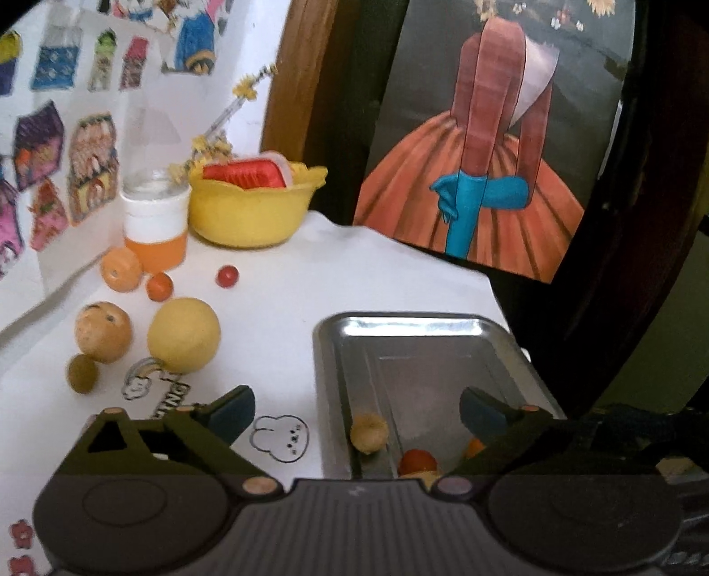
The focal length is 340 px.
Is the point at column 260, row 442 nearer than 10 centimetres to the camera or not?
No
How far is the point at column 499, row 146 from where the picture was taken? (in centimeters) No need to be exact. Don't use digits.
Sixty-nine centimetres
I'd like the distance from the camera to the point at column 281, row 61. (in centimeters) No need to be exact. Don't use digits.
Forty-five centimetres
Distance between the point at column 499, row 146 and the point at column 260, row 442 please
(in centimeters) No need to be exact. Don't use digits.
Seventy-seven centimetres
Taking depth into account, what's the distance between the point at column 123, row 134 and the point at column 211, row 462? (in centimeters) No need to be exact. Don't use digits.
Thirty-six centimetres
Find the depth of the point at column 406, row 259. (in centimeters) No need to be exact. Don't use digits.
Fifty-two centimetres
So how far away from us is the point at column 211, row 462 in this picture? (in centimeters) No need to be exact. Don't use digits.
Six centimetres
